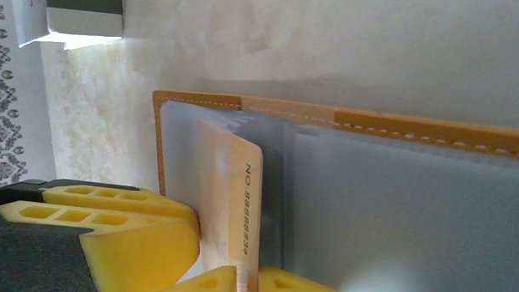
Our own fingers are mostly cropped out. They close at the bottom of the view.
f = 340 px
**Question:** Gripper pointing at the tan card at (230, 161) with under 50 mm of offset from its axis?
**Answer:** yep

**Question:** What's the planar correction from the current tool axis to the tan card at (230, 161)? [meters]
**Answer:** It's 0.005 m to the left and 0.025 m up.

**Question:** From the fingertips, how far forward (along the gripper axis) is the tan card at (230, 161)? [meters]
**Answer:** Looks like 0.026 m.

